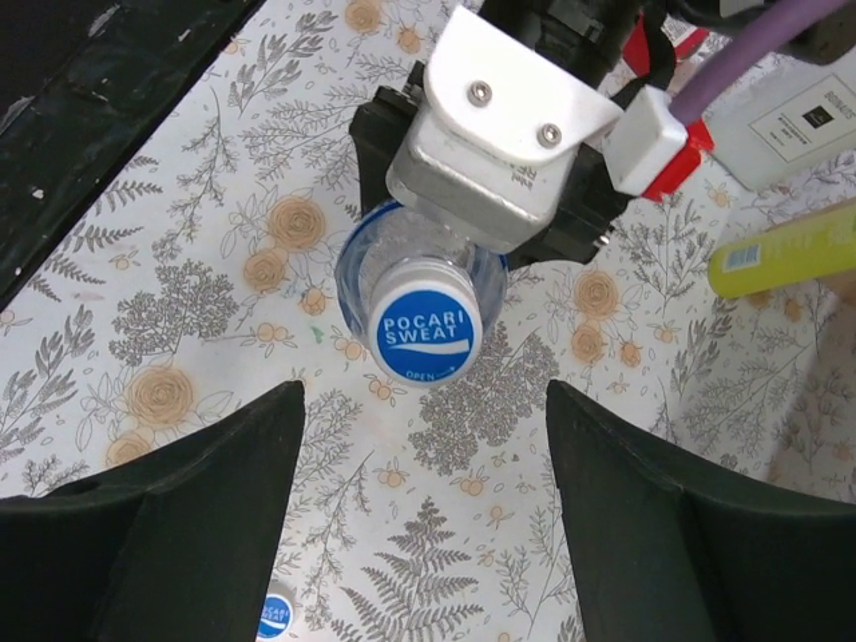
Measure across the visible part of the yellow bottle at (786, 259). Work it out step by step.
True span ~ 4.4 cm
Opposite edges: (778, 226), (793, 283)
Span in pixels = sqrt((793 - 778)**2 + (283 - 226)**2) = 59 px
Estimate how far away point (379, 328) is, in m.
0.132
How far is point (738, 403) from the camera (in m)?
0.441
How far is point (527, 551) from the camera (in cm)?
38.4
